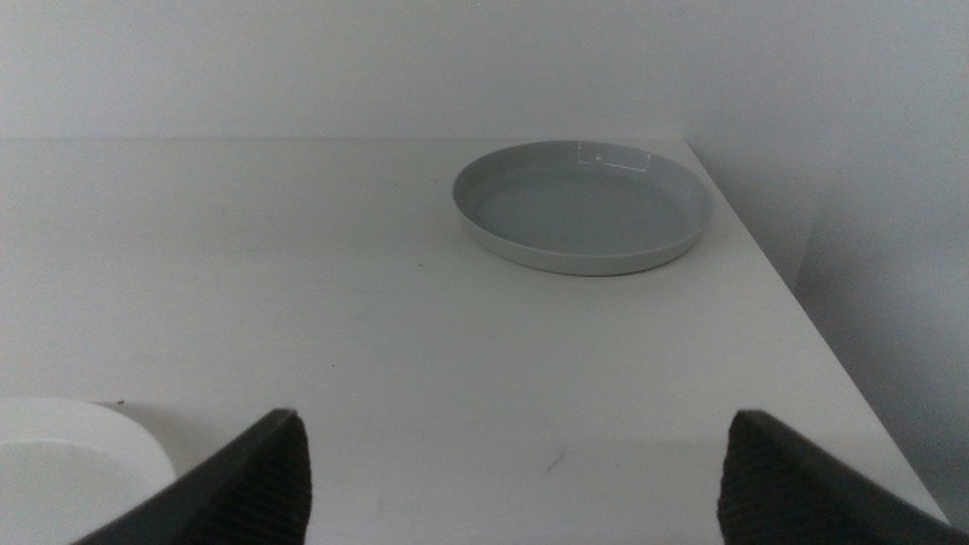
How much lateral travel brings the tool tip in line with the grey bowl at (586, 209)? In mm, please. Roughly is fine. right by 68
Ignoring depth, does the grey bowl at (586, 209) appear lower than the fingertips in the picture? no
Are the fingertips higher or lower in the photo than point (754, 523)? higher
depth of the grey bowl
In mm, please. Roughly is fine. 514
